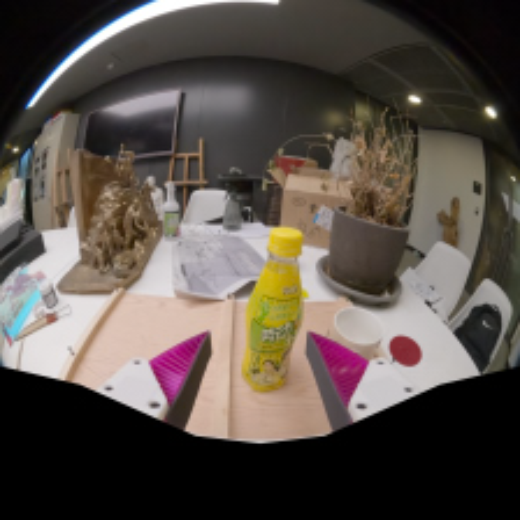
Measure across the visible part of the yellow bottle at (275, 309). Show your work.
Actual size ≈ 5.1 cm
Opposite edges: (250, 304), (300, 314)
Size in the image = sqrt((300 - 250)^2 + (314 - 304)^2) = 51 px
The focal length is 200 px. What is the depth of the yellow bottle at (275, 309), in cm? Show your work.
Depth = focal length * actual size / size in the image = 200 * 5.1 / 51 = 20.0 cm
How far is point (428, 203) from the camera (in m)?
2.71
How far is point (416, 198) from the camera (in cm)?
299.4
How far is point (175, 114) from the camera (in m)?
1.75
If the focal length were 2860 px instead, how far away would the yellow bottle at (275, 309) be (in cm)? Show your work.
Depth = focal length * actual size / size in the image = 2860 * 5.1 / 51 = 286.0 cm
